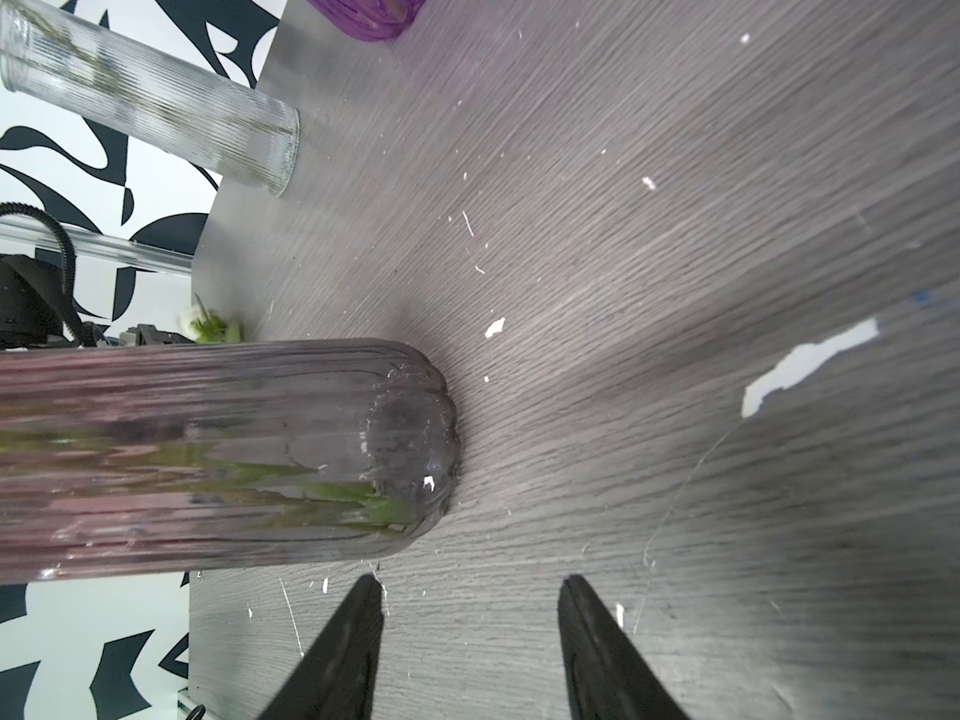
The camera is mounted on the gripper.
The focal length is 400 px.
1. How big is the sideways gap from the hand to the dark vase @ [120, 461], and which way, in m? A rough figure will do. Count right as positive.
-0.12
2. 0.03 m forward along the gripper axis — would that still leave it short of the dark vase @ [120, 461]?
yes
